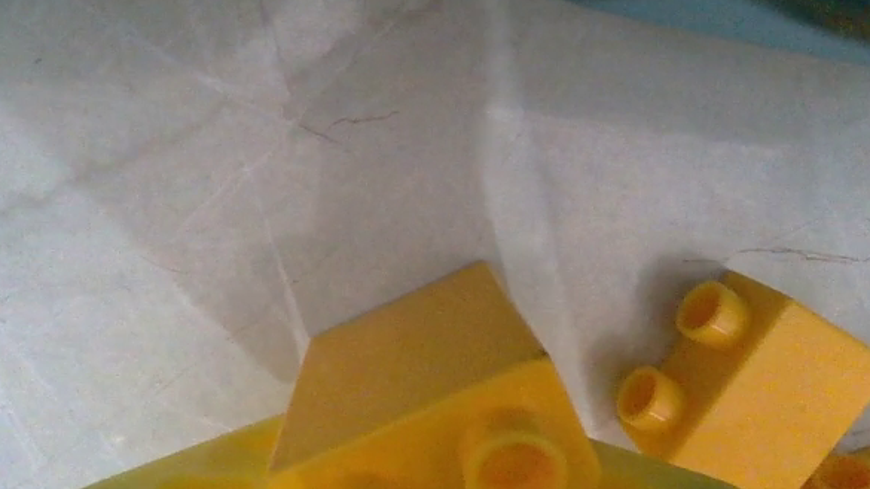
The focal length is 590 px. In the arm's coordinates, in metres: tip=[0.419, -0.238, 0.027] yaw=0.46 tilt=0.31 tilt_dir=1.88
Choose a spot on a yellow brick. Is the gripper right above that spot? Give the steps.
Yellow brick: at (424, 406)
Spot straight below the gripper: (396, 441)
Error right in the image ~ 0.001 m
Error up in the image ~ 0.021 m
Image right, in the arm's axes = (cos(yaw), sin(yaw)) = (cos(0.46), sin(0.46)) = (0.896, 0.444)
Image up, in the arm's axes = (-sin(yaw), cos(yaw)) = (-0.444, 0.896)
Move = error right * image right + error up * image up = 0.001 * (0.896, 0.444) + 0.021 * (-0.444, 0.896) = (-0.008, 0.019) m
Goal = tip + move = (0.419, -0.238) + (-0.008, 0.019) = (0.411, -0.219) m
Length of the move = sqrt((-0.008)**2 + 0.019**2) = 0.021 m
Lined up (within 0.02 m)? 0.021 >= 0.02, so no
